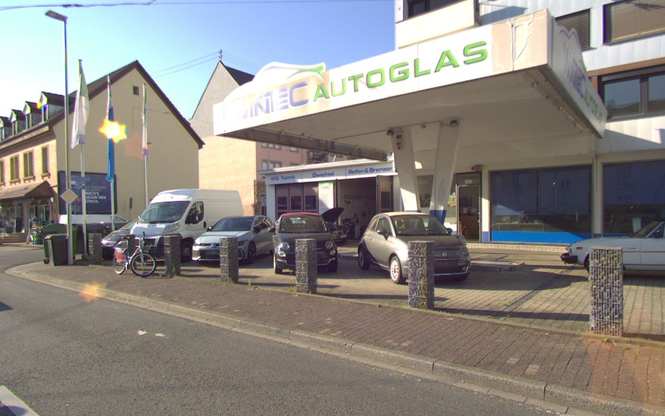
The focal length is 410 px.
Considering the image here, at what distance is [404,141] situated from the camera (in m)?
12.5

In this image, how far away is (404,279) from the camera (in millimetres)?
8568

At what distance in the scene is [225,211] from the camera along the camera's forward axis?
15.7m

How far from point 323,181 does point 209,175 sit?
86.8ft

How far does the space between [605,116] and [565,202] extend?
3022 millimetres

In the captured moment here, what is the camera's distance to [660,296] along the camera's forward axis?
23.4 feet

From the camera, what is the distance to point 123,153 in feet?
98.8

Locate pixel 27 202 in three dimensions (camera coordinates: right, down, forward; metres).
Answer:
(-20.09, -0.39, 26.24)

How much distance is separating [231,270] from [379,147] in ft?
30.0

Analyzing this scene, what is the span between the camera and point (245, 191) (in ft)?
137

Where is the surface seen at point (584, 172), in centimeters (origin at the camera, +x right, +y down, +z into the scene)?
(874, -119, 1496)

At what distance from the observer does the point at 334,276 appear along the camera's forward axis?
32.7 ft

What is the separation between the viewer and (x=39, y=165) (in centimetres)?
2830

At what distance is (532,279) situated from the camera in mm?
9182

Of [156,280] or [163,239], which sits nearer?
[156,280]

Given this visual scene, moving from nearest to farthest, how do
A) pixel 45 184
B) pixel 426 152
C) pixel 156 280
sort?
pixel 156 280 < pixel 426 152 < pixel 45 184

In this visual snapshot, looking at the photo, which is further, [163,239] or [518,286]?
[163,239]

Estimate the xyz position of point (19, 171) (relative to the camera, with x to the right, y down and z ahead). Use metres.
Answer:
(-24.29, -2.77, 30.96)

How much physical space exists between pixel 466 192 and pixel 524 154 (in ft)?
23.4

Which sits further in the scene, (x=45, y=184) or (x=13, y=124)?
(x=13, y=124)

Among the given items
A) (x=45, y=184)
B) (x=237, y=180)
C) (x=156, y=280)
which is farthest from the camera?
(x=237, y=180)

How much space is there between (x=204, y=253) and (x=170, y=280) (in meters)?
1.87

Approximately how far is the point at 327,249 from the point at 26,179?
30.1 meters
